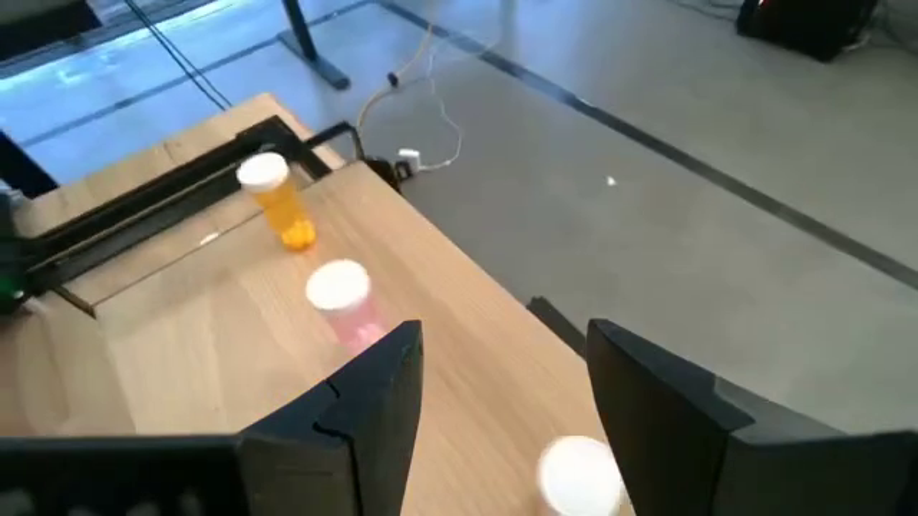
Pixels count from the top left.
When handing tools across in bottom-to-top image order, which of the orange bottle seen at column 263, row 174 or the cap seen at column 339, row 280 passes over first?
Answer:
the cap
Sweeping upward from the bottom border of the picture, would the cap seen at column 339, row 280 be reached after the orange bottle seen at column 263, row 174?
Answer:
no
